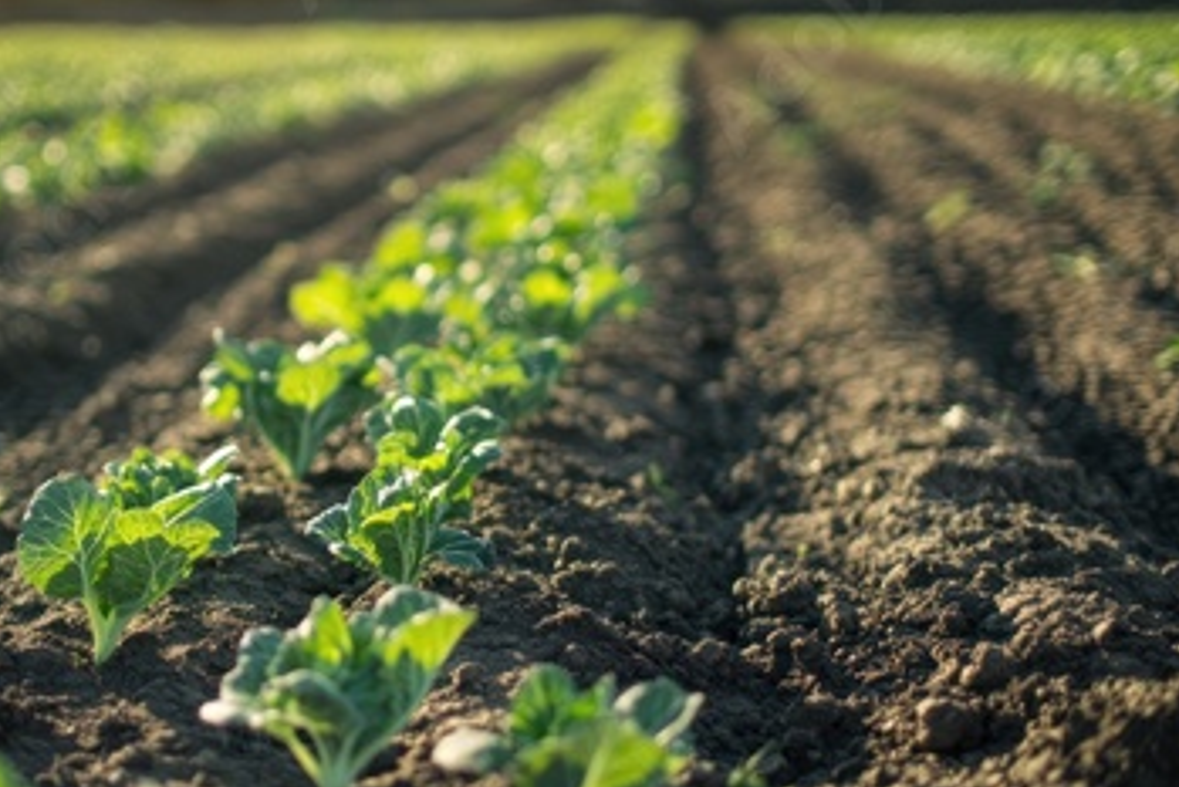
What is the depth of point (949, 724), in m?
3.00
